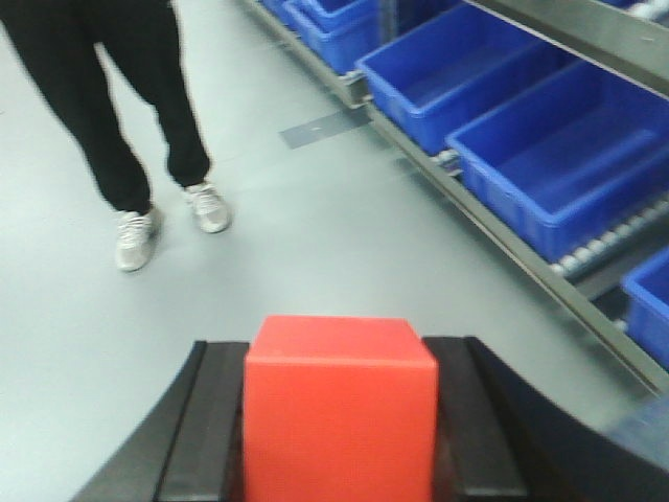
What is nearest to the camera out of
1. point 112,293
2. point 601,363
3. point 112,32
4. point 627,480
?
point 627,480

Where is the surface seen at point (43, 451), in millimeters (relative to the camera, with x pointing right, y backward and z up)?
(-665, -1218, -502)

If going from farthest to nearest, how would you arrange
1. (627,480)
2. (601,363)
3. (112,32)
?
1. (601,363)
2. (112,32)
3. (627,480)

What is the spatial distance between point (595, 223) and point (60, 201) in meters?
1.77

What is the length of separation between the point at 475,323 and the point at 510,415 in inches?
46.24

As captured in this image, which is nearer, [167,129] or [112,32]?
[112,32]

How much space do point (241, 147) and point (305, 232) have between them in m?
0.50

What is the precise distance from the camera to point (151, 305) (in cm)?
145.1

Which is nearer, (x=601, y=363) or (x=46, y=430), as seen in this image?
(x=601, y=363)

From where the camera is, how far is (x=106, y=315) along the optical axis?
4.873 feet

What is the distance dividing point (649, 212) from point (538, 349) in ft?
1.23

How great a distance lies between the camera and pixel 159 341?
1.39 metres

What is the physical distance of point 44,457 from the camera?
120.4cm

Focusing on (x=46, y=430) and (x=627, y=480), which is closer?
(x=627, y=480)

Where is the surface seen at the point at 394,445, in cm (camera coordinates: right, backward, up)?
(1.0, -8.6, -3.5)

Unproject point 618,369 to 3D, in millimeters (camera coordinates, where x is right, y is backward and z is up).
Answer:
(609, -1132, -292)

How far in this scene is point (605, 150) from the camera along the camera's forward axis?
49.38 inches

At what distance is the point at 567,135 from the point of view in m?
1.35

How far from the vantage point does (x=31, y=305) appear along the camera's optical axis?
1.62 meters

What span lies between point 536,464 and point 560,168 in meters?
1.35

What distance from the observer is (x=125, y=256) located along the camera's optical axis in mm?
1494

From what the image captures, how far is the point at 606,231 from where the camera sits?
1.15 m

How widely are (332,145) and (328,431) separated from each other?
1.77m
